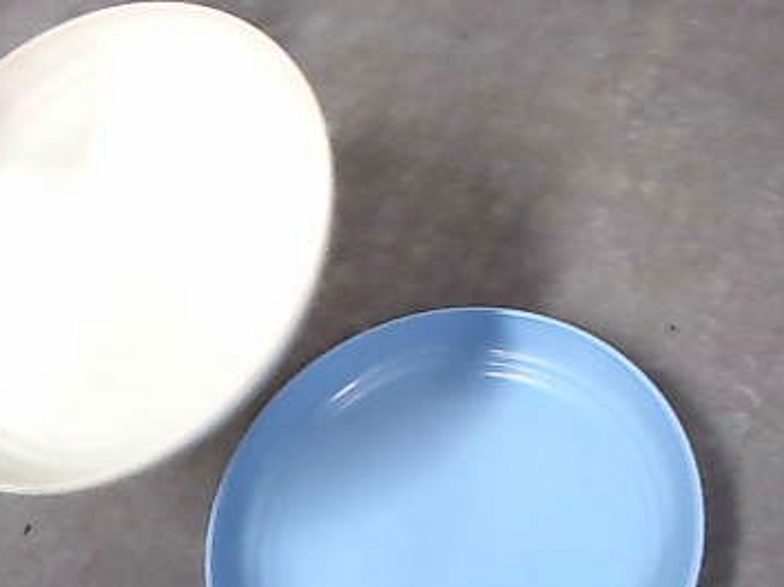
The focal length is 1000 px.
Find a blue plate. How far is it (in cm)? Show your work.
Position in the image: (455, 541)
Edges: (207, 547), (705, 547)
Apparent size = 705 − 207 = 498 px
Real size ≈ 19.7 cm
Depth = focal length × real size ÷ apparent size = 1000 × 19.7 ÷ 498 = 39.6 cm
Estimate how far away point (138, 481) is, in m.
0.470
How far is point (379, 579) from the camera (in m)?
0.407
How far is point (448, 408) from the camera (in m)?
0.435
